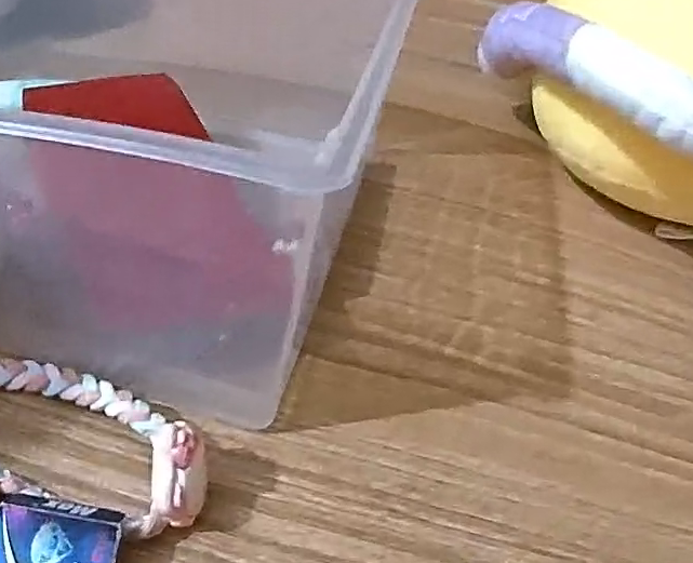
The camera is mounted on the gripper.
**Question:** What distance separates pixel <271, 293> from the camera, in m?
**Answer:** about 0.127 metres

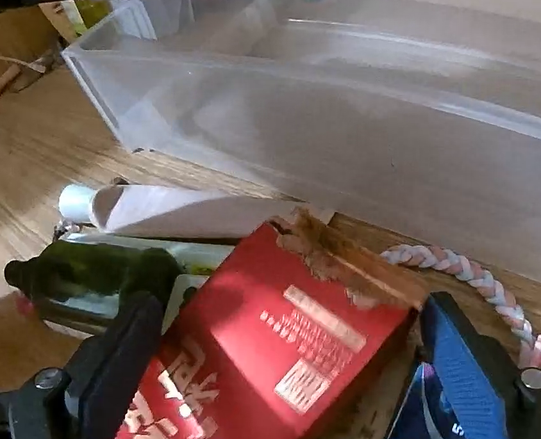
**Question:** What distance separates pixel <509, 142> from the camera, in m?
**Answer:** about 0.082 metres

